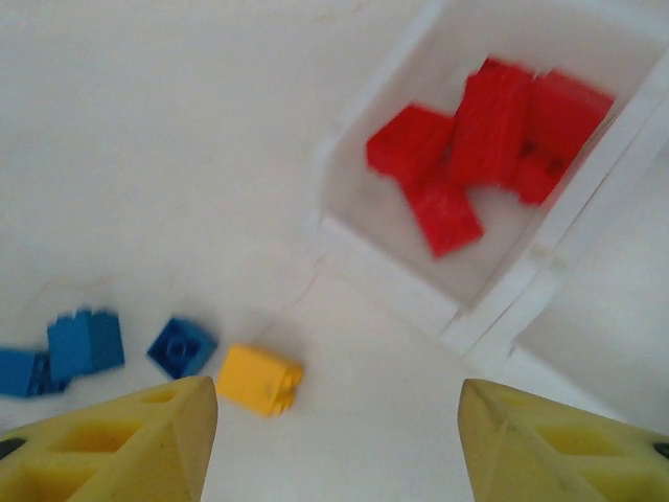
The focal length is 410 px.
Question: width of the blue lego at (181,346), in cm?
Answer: Somewhere near 3.5 cm.

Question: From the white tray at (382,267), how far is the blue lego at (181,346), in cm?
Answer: Roughly 14.4 cm.

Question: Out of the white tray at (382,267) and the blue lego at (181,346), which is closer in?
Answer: The white tray is closer.

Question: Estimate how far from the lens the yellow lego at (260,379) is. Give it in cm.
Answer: Its depth is about 23.9 cm.

